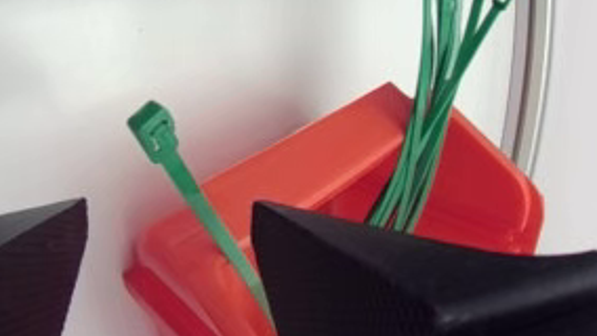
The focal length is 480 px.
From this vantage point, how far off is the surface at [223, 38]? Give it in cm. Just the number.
19.5
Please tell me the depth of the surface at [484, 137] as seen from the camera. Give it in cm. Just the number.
20.1
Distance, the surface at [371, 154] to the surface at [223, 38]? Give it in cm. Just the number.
7.9
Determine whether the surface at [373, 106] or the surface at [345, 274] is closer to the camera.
surface at [345, 274]
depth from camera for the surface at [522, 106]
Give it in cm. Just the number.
48.1
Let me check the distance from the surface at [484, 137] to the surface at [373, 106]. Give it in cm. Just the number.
5.5
